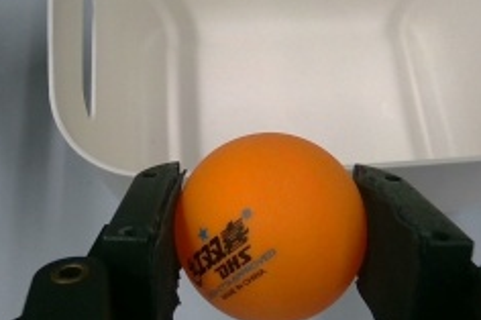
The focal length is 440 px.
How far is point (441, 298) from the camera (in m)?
0.070
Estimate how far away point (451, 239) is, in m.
0.069
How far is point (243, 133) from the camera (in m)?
0.327
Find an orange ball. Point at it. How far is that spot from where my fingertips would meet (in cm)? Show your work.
Where the fingertips would meet: pixel (256, 190), depth: about 11.2 cm
Orange ball: pixel (272, 210), depth: about 7.9 cm
Ahead = object depth - fingertip depth = 7.9 - 11.2 = -3.3 cm
Right of the fingertips: about 0.0 cm
Down from the fingertips: about 0.2 cm
Straight-line distance = sqrt(ahead^2 + right^2 + down^2) = sqrt((-3.3)^2 + 0.0^2 + 0.2^2) = 3.3 cm
